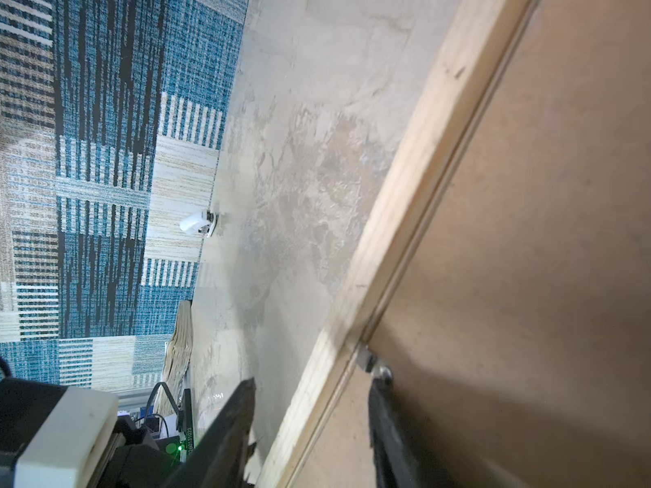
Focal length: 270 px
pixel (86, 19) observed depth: 15.1 inches.
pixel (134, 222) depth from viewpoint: 21.3 inches.
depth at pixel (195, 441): 16.2 inches.
